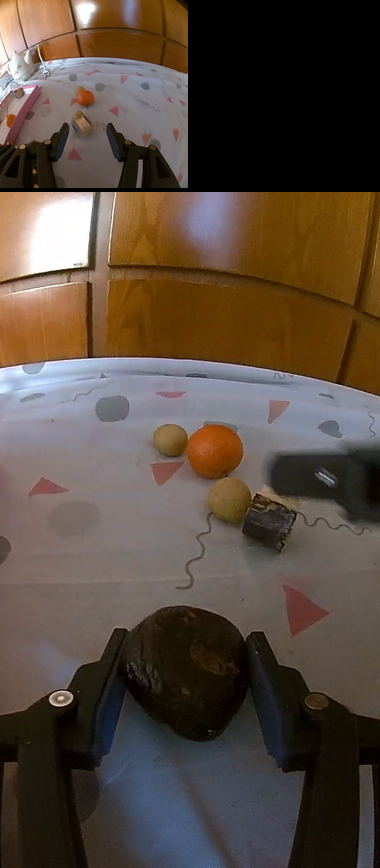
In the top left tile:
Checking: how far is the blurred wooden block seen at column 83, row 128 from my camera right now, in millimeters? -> 138 mm
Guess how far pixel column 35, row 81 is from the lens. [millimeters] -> 304 mm
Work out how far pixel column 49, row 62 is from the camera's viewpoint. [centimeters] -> 41.7 cm
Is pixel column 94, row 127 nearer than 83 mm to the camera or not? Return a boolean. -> False
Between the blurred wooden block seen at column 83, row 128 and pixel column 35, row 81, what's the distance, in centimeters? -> 29.6 cm
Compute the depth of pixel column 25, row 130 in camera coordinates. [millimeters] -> 156 mm
